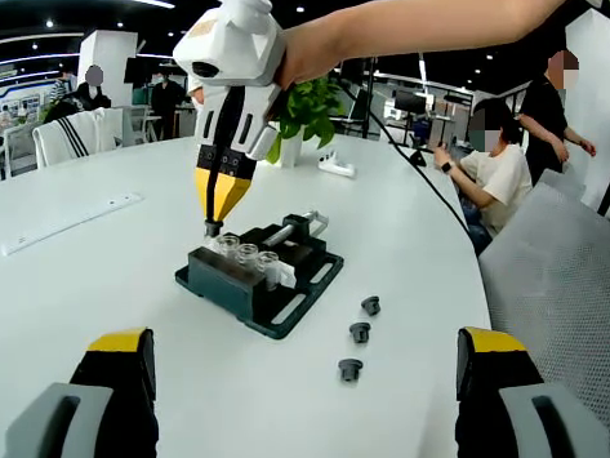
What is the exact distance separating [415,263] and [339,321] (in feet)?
0.558

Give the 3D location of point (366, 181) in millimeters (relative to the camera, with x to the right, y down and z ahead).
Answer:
(171, -131, 729)

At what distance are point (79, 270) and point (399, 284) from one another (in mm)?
385

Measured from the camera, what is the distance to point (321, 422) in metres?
0.149

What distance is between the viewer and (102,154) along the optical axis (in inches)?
30.82

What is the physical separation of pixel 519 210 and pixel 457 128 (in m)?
4.715

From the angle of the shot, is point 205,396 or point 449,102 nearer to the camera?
point 205,396

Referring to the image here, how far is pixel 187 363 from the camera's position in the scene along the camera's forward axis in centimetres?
17.7

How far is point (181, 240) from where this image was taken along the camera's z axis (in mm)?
341

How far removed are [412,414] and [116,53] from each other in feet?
19.600

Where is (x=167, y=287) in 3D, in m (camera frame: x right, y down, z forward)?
(-0.142, 0.062, 0.252)

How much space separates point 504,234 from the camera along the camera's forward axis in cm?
34.2

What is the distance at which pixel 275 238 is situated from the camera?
0.983 feet

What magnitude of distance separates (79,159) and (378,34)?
3.359 ft

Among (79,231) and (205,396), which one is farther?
(79,231)

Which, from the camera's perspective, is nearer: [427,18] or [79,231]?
[427,18]

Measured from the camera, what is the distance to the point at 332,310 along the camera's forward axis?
258 mm

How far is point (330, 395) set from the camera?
0.171m

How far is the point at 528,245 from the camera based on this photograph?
11.14 inches

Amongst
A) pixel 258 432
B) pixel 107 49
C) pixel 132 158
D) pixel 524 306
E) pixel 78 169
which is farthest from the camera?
pixel 107 49

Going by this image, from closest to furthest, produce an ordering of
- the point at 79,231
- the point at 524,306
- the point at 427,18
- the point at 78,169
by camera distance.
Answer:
the point at 427,18 < the point at 524,306 < the point at 79,231 < the point at 78,169

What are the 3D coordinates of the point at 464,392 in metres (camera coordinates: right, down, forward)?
(0.056, 0.058, 0.070)

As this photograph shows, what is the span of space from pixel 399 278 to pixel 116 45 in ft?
19.423
